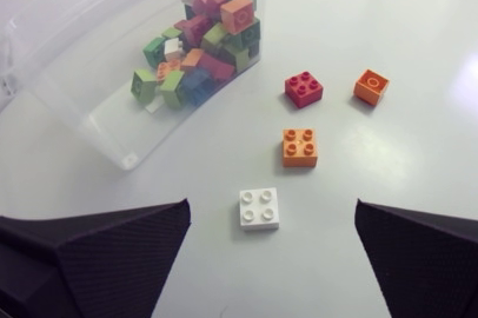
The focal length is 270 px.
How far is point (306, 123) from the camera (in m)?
0.284
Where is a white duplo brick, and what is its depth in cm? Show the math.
Position in the image: (259, 207)
Edges: (259, 189), (259, 229)
Apparent size = 229 - 189 = 40 px
Physical size ≈ 3.4 cm
Distance from the camera = focal length * physical size / apparent size = 270 * 3.4 / 40 = 22.9 cm
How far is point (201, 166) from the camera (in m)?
0.260
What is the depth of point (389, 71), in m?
0.326
